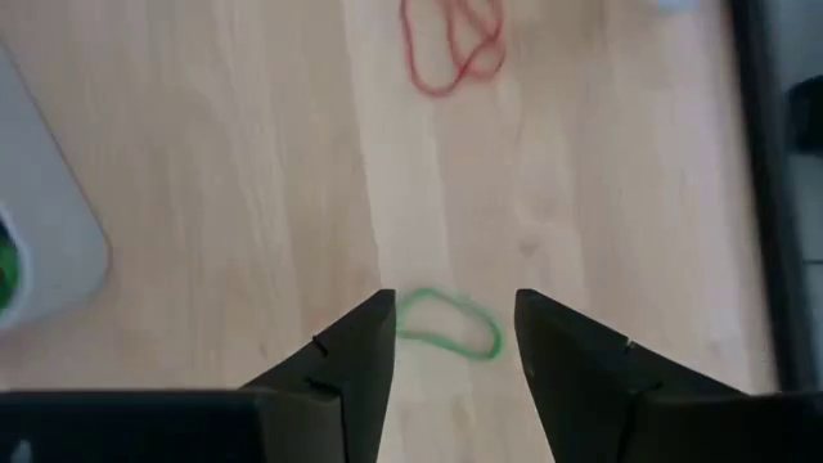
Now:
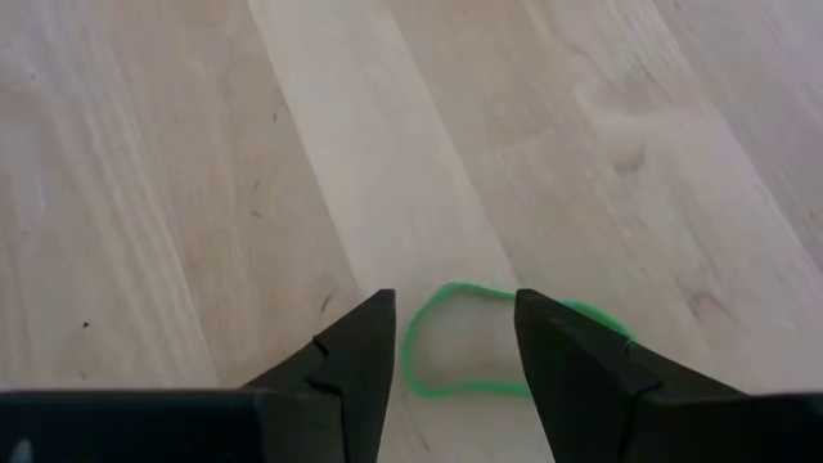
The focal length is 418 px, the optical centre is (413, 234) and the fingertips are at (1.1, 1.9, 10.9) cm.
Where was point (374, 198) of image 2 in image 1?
[399, 231]
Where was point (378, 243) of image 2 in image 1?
[396, 257]
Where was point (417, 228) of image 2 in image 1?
[416, 253]
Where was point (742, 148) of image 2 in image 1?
[582, 255]
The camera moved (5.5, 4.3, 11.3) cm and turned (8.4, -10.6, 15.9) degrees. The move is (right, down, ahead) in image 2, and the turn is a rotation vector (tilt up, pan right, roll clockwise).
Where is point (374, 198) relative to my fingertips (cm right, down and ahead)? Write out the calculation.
Match in image 1: (399, 231)
Lens distortion: small
Corrected for the turn = (399, 231) rotated by (-8.4, 10.6, -15.9) degrees = (485, 286)
Disparity in x = 485 - 374 = 111 px
Pixels from centre = 485 - 413 = 72 px
Depth = (focal length × move right - pixels from centre × move ahead) / disparity = (418 × 5.5 - 72 × 11.3) / 111 = (2299 - 813.6) / 111 = 1485.4 / 111 = 13.4 cm
Right of the camera = (x - centre x) × depth / focal length = (374 - 413) × 13.4 / 418 = -1.3 cm
Down from the camera = (y - centre y) × depth / focal length = (198 - 234) × 13.4 / 418 = -1.2 cm
From the fingertips = (right, down, depth) - fingertips = (-1.3, -1.2, 13.4) - (1.1, 1.9, 10.9) = (-2.4, -3.1, 2.5) cm
Between the fingers? no
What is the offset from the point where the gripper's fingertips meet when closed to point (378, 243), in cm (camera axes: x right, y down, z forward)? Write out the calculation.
Match in image 1: (396, 257)
Lens distortion: small
Corrected for the turn = (396, 257) rotated by (-8.4, 10.6, -15.9) degrees = (489, 312)
Disparity in x = 489 - 378 = 111 px
Pixels from centre = 489 - 413 = 76 px
Depth = (focal length × move right - pixels from centre × move ahead) / disparity = (418 × 5.5 - 76 × 11.3) / 111 = (2299 - 858.8) / 111 = 1440.2 / 111 = 13.0 cm
Right of the camera = (x - centre x) × depth / focal length = (378 - 413) × 13.0 / 418 = -1.1 cm
Down from the camera = (y - centre y) × depth / focal length = (243 - 234) × 13.0 / 418 = 0.3 cm
From the fingertips = (right, down, depth) - fingertips = (-1.1, 0.3, 13.0) - (1.1, 1.9, 10.9) = (-2.2, -1.6, 2.1) cm
Between the fingers? no
